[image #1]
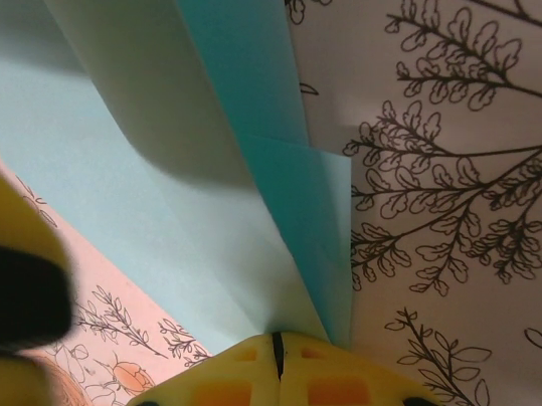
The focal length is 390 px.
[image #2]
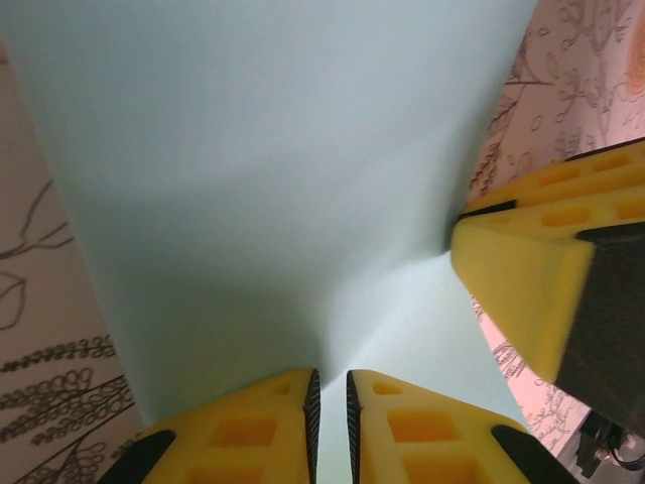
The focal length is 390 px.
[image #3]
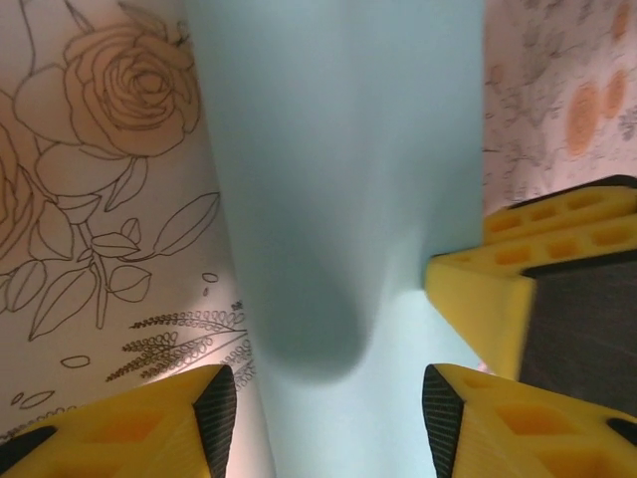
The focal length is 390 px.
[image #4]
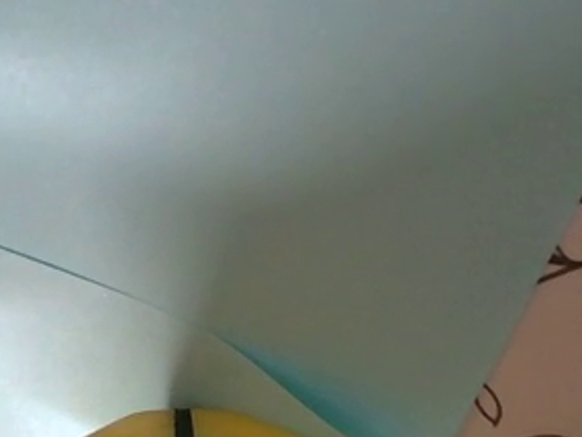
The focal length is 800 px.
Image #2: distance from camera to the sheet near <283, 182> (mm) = 73
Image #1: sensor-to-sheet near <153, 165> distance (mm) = 87
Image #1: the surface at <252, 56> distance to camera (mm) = 66
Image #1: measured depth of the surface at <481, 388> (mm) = 74
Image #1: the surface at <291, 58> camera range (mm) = 65
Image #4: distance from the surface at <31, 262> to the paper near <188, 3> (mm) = 38
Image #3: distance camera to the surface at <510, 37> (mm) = 152
